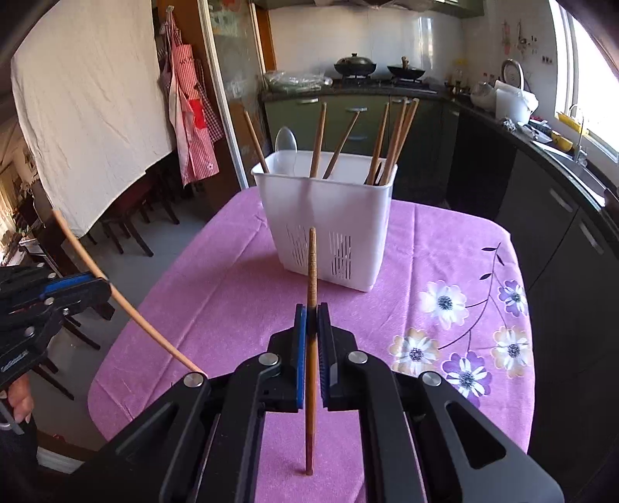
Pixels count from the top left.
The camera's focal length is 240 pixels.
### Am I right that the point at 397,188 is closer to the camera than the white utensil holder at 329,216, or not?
nope

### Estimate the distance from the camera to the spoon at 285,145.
The spoon at 285,145 is at a depth of 10.4 inches.

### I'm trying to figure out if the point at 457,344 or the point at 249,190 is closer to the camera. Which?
Between the point at 457,344 and the point at 249,190, the lens is nearest to the point at 457,344.

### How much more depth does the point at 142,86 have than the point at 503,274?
The depth of the point at 142,86 exceeds that of the point at 503,274 by 16.7 inches.

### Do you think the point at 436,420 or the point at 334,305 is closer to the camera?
Comparing the point at 436,420 and the point at 334,305, the smaller distance from the camera belongs to the point at 436,420.

